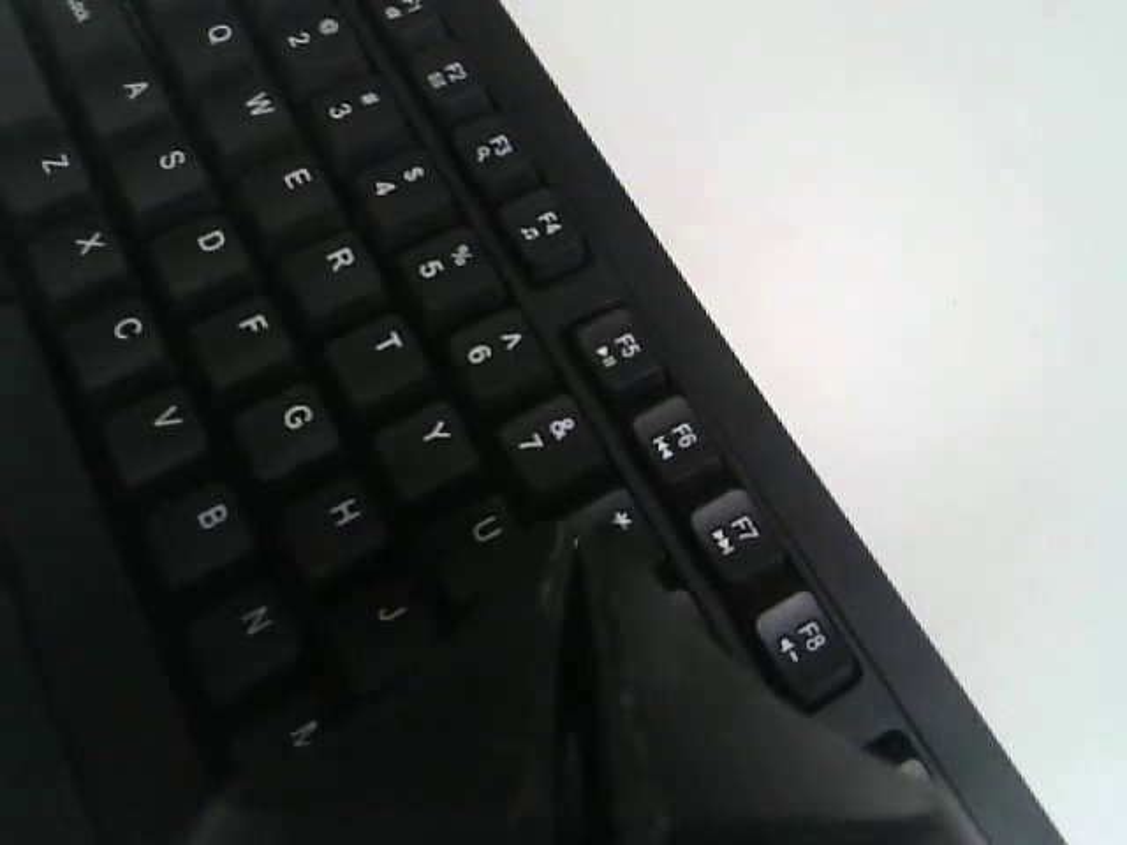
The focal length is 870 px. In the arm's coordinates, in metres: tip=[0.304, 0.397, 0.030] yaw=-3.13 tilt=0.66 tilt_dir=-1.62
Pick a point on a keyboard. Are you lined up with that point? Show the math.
Keyboard: pixel (361, 324)
Spot straight below the gripper: (564, 635)
Offset right in the picture ~ -0.036 m
Offset up in the picture ~ 0.052 m
Picture right, in the arm's axes = (cos(yaw), sin(yaw)) = (cos(-3.13), sin(-3.13)) = (-1.000, -0.012)
Picture up, in the arm's axes = (-sin(yaw), cos(yaw)) = (0.012, -1.000)
Move = offset right * picture right + offset up * picture up = -0.036 * (-1.000, -0.012) + 0.052 * (0.012, -1.000) = (0.037, -0.052) m
New position = tip + move = (0.304, 0.397) + (0.037, -0.052) = (0.341, 0.345) m
Distance to move = sqrt(0.037**2 + (-0.052)**2) = 0.064 m
Lined up (within 0.02 m)? 0.064 >= 0.02, so no
